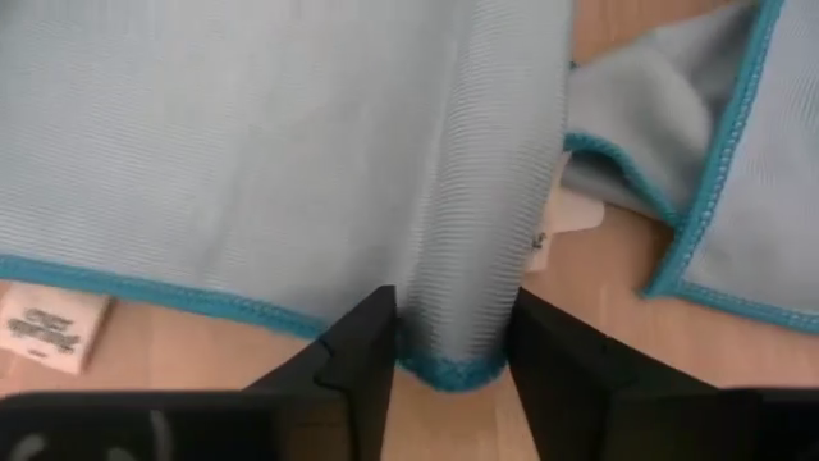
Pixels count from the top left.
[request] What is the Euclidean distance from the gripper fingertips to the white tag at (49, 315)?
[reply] 11.3 centimetres away.
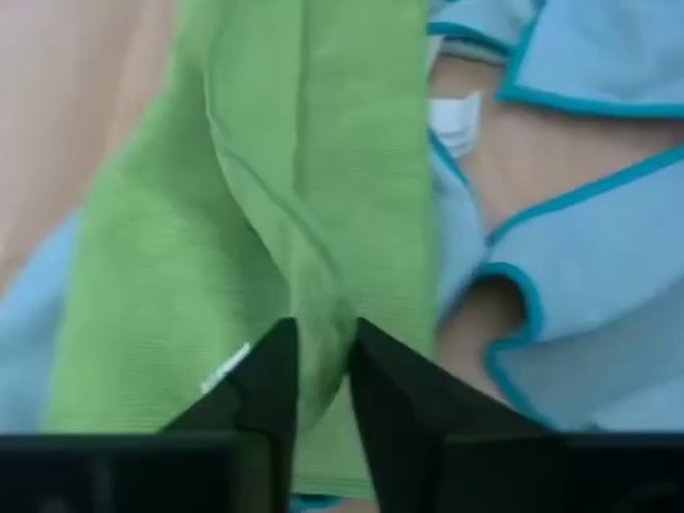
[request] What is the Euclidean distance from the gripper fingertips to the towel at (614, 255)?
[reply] 14.4 centimetres away.
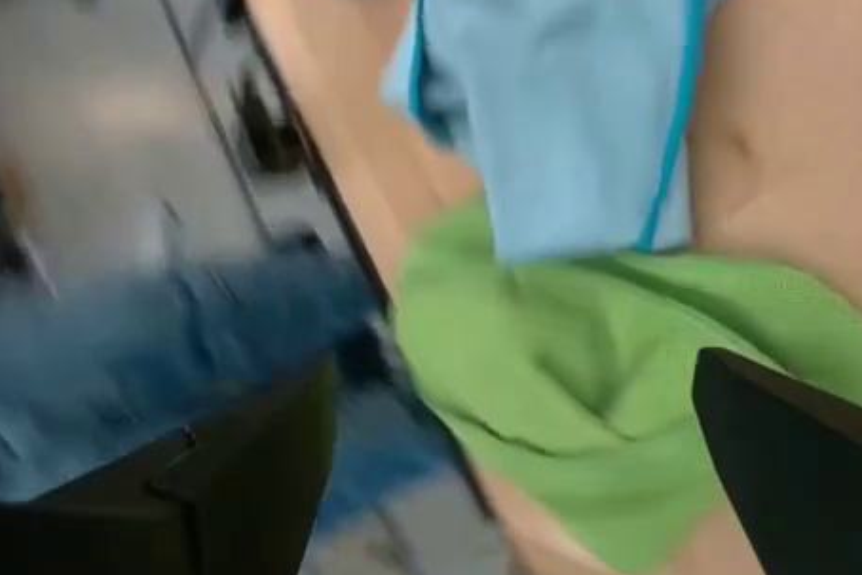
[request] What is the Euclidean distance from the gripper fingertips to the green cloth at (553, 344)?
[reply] 19.2 centimetres away.
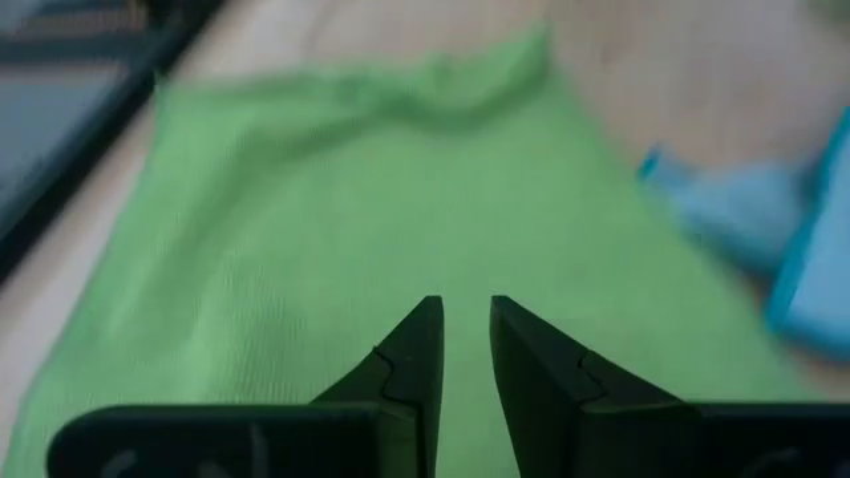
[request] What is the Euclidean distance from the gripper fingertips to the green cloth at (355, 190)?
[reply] 15.3 centimetres away.
